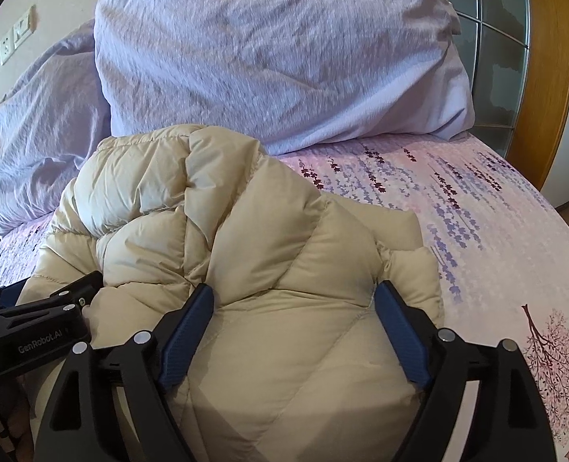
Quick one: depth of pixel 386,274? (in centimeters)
11.5 cm
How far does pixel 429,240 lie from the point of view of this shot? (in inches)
7.8 in
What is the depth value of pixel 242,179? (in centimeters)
11.7 cm
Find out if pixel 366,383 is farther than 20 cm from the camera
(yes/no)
no
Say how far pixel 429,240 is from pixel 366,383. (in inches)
6.5 in
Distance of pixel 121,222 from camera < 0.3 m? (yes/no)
yes
